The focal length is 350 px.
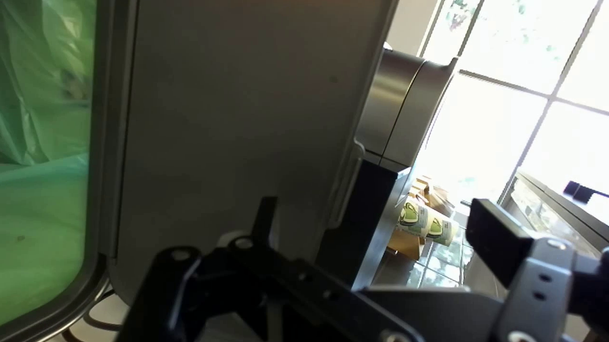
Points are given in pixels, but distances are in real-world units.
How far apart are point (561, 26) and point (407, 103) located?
11.299ft

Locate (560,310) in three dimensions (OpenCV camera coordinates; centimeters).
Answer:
(5.9, 3.2, 8.0)

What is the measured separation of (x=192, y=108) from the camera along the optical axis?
0.527ft

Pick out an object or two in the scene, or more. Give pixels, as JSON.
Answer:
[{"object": "bright window", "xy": [500, 128]}]

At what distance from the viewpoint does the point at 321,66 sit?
5.55 inches

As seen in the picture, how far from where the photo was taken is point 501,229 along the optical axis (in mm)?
132

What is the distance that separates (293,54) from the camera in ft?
0.468

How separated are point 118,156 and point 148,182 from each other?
0.020 m

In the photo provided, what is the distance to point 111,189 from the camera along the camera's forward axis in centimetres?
18.6

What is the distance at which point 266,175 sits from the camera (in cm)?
16.1

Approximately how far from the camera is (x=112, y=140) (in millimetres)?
177

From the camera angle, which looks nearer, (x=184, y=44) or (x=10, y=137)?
(x=184, y=44)

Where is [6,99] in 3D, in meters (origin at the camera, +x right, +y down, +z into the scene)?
(-0.165, -0.040, 0.196)

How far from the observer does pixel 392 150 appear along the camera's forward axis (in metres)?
0.384

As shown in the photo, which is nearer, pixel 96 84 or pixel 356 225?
pixel 96 84

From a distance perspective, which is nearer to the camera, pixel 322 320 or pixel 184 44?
pixel 322 320

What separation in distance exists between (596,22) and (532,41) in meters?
0.443

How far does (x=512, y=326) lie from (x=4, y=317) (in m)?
0.242
